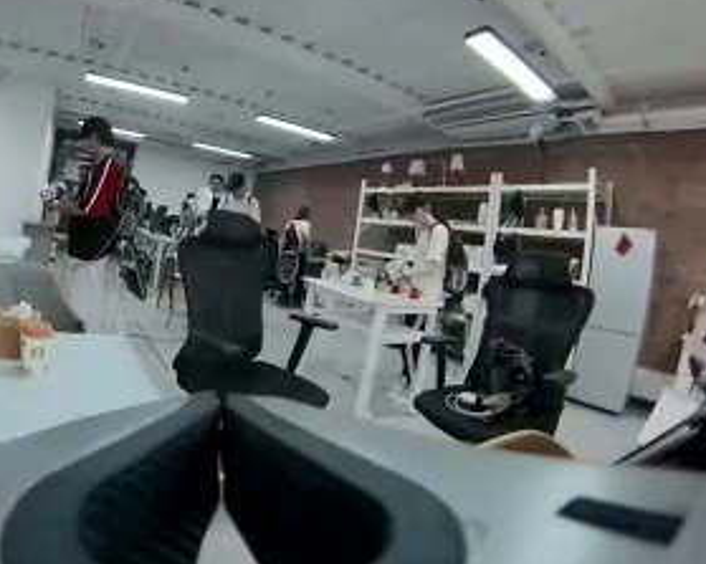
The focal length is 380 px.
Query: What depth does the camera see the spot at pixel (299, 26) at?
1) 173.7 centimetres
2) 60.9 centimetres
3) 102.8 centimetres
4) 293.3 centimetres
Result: 4)
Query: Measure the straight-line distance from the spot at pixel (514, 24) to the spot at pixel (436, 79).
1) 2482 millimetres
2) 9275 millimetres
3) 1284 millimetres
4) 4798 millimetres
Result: 3)
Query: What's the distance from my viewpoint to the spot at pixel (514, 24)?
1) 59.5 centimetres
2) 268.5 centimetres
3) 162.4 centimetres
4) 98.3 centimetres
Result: 2)
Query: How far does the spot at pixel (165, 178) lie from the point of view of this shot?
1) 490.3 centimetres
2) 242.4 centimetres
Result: 1)
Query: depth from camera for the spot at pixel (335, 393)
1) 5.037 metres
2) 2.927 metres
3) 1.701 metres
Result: 2)
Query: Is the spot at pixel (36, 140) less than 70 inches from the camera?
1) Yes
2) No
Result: 2)
